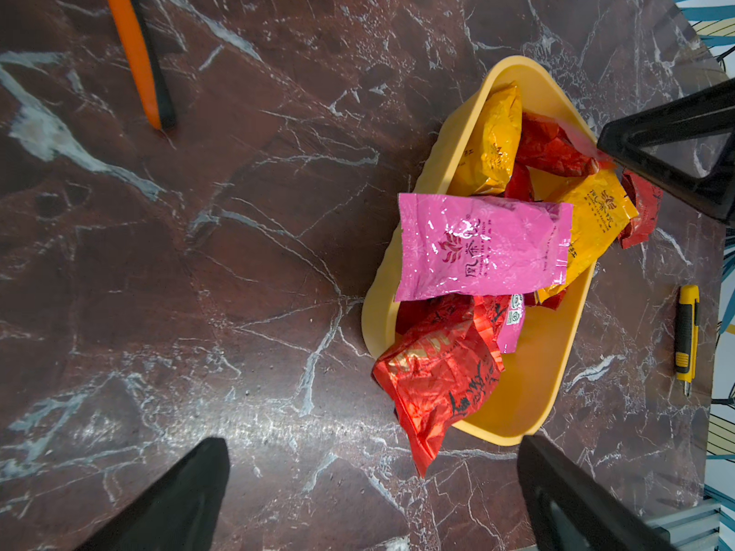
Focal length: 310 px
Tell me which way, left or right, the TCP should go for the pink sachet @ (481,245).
Right.

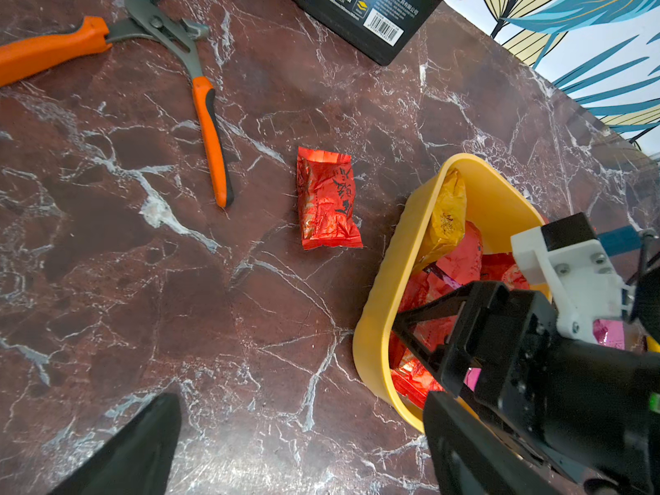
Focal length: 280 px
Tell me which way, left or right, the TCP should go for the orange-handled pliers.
Left.

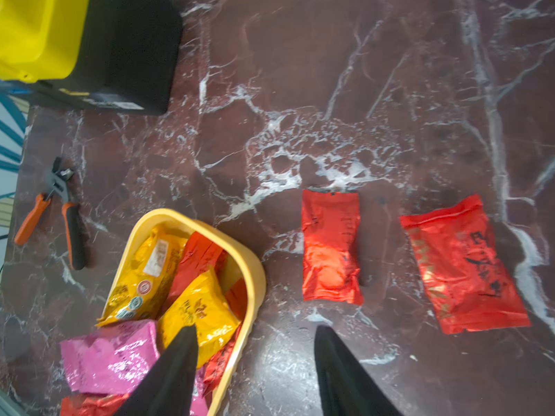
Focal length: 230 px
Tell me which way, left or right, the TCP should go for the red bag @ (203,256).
Left.

